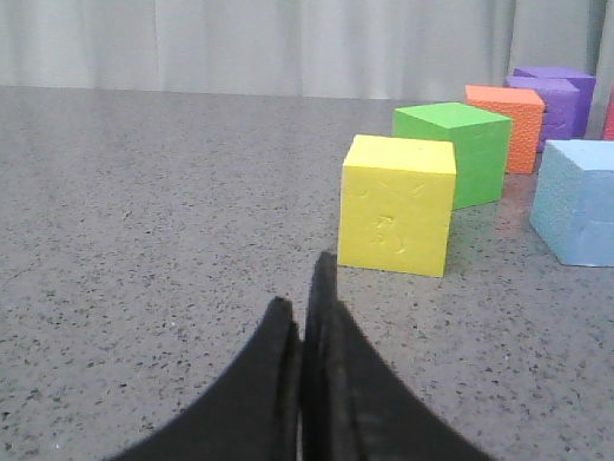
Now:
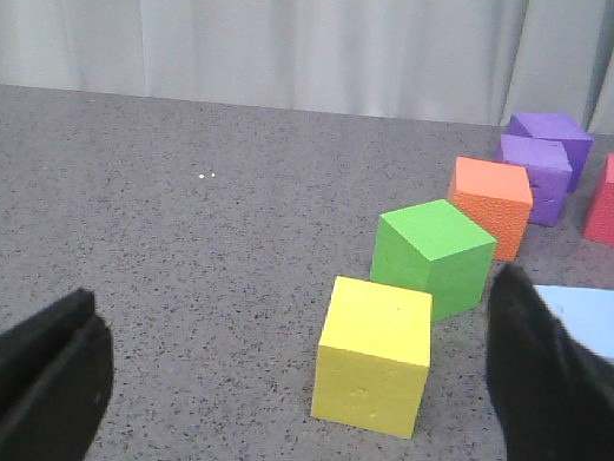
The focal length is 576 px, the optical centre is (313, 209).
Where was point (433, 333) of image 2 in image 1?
[456, 216]
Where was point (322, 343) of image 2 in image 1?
[346, 167]
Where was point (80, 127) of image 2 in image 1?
[97, 109]
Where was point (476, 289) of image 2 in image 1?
[497, 177]
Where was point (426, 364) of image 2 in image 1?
[453, 173]
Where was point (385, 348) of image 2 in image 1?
[411, 165]
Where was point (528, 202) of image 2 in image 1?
[539, 104]
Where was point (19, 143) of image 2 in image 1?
[38, 118]
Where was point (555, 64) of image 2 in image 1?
[551, 36]
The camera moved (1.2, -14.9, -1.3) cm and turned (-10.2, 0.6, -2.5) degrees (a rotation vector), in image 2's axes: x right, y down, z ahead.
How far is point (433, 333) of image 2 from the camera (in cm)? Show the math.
In image 1: (456, 216)
Lens distortion: small
With the camera's turn undone = (456, 216) rotated by (10.2, -0.6, 2.5) degrees = (453, 119)
Parallax in y = 119 - 333 = -214 px
Pixels from centre = 119 - 209 = -90 px
Depth = (focal length · move down - pixels from centre · move ahead) / parallax = (576 · (-14.9) - (-90) · (-1.3)) / (-214) = (-8582.4 - 117) / (-214) = -8699.4 / (-214) = 40.7 cm
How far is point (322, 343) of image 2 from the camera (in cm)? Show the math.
In image 1: (346, 167)
Lens distortion: small
With the camera's turn undone = (346, 167) rotated by (10.2, -0.6, 2.5) degrees = (345, 63)
Parallax in y = 63 - 343 = -280 px
Pixels from centre = 63 - 209 = -146 px
Depth = (focal length · move down - pixels from centre · move ahead) / parallax = (576 · (-14.9) - (-146) · (-1.3)) / (-280) = (-8582.4 - 189.8) / (-280) = -8772.2 / (-280) = 31.3 cm
